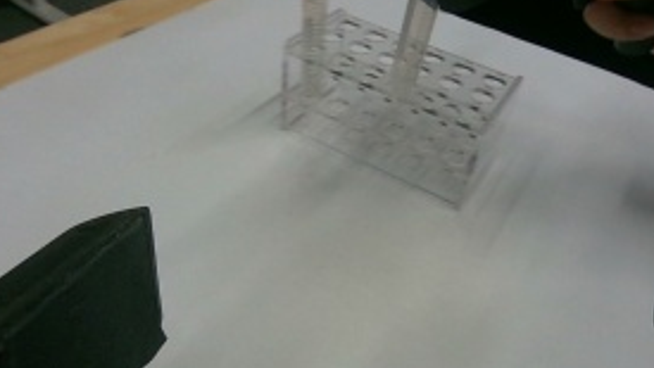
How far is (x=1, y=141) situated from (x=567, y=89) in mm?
485

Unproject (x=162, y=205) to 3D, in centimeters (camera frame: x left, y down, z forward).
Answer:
(10.7, 1.4, 34.5)

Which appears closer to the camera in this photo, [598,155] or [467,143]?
[467,143]

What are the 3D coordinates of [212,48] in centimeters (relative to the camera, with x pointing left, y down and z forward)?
(10.6, -12.7, 49.8)

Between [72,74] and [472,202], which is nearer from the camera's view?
[472,202]

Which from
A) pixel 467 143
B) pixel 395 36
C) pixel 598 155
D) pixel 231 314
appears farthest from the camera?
pixel 598 155

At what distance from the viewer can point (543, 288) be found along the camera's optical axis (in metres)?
0.315

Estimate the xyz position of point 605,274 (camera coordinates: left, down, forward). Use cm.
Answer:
(-18.4, 6.0, 32.7)

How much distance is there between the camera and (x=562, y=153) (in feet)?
1.380

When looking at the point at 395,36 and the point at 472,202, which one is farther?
the point at 395,36

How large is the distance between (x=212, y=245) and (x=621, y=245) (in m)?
0.278

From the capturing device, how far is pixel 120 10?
1.885 feet

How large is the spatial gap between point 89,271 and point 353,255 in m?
0.261

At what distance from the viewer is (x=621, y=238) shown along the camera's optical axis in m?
0.353

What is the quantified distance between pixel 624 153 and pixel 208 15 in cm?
41.9

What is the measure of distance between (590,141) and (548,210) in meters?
0.111

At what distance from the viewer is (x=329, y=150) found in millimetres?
399

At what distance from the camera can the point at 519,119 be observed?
451 mm

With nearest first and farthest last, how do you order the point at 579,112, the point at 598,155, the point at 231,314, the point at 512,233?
the point at 231,314, the point at 512,233, the point at 598,155, the point at 579,112

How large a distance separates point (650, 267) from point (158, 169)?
13.62 inches

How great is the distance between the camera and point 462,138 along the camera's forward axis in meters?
0.327

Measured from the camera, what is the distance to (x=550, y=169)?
0.404 metres

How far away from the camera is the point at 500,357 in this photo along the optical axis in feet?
0.913
